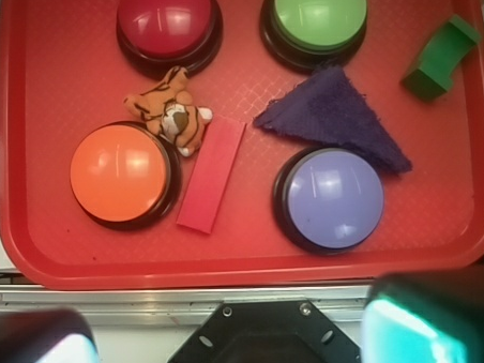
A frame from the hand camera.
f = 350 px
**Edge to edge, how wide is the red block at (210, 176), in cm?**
2.6 centimeters

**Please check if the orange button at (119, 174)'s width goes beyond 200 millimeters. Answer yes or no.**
no

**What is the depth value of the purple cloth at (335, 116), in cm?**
27.1 centimeters

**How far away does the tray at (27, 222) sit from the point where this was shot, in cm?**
28.0 centimeters

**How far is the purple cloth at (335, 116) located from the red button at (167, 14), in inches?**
5.8 inches

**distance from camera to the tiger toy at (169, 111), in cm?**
25.2 centimeters

